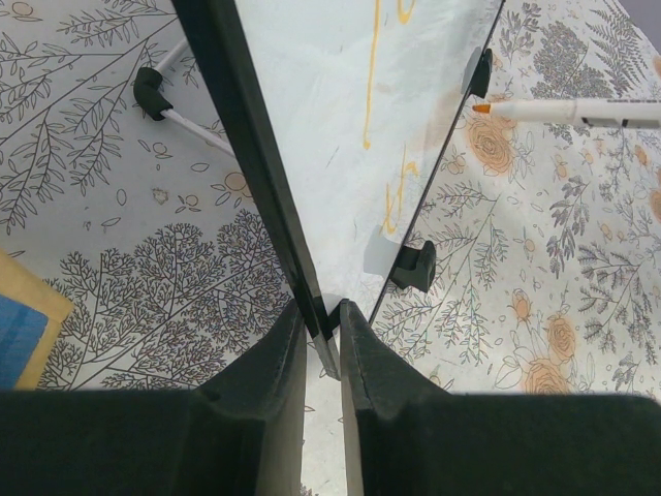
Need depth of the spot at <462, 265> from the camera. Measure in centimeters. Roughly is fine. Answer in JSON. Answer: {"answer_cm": 27}
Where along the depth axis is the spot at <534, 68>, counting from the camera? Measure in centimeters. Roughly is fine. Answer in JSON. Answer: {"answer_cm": 38}
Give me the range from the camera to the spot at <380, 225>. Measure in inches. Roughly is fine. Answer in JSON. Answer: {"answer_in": 6}
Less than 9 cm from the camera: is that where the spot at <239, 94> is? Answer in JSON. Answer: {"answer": true}
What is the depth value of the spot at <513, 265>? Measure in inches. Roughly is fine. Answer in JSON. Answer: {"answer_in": 12}
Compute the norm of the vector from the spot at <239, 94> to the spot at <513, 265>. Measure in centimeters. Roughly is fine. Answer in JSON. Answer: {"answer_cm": 27}
